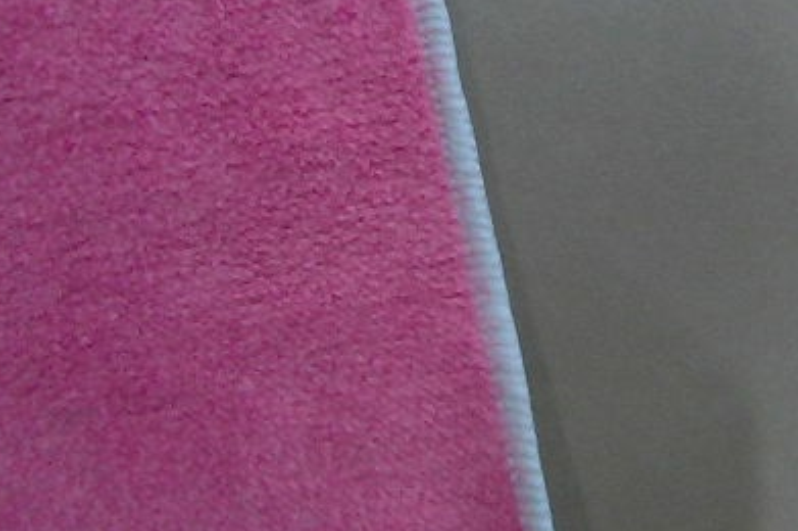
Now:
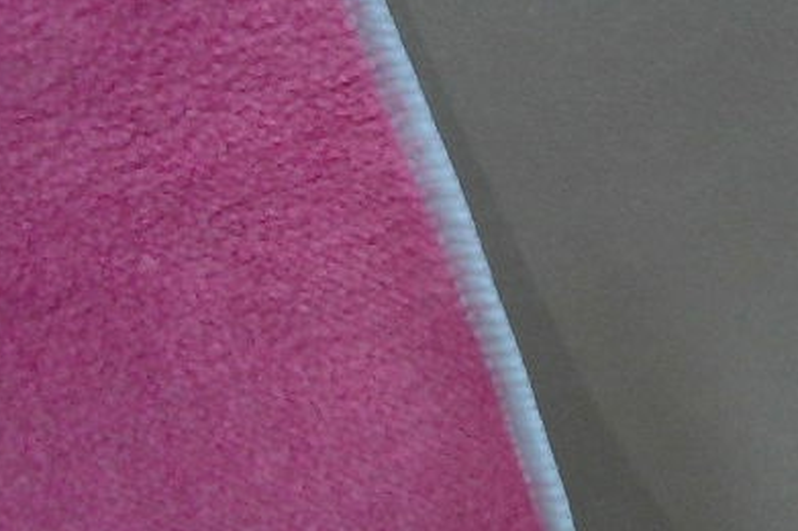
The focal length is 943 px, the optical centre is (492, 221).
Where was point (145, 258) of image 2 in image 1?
[245, 379]
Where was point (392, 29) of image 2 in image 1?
[488, 223]
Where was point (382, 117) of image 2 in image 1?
[467, 295]
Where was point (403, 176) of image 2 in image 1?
[476, 348]
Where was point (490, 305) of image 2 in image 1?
[533, 471]
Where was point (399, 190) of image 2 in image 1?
[471, 359]
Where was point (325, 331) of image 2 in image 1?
[386, 468]
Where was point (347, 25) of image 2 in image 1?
[452, 214]
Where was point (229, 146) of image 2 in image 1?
[334, 297]
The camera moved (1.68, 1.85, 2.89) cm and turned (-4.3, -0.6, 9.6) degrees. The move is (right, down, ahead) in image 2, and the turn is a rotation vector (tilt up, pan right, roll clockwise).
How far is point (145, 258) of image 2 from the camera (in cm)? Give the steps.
Match in image 1: (245, 379)
Lens distortion: small
Without the rotation = (245, 379) rotated by (4.3, 0.6, -9.6) degrees = (282, 344)
Disparity in x = 282 − 145 = 137 px
Pixels from centre = 282 − 492 = -210 px
Depth = (focal length × move right − pixels from centre × move ahead) / disparity = (943 × 1.68 − (-210) × 2.89) / 137 = (1584.24 − (-606.9)) / 137 = 2191.14 / 137 = 16.0 cm
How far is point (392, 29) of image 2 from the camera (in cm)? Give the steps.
Match in image 1: (488, 223)
Lens distortion: small
Without the rotation = (488, 223) rotated by (4.3, 0.6, -9.6) degrees = (492, 152)
Disparity in y = 152 − 29 = 123 px
Pixels from centre = 152 − 221 = -69 px
Depth = (focal length × move down − pixels from centre × move ahead) / disparity = (943 × 1.85 − (-69) × 2.89) / 123 = (1744.55 − (-199.41)) / 123 = 1943.96 / 123 = 15.8 cm
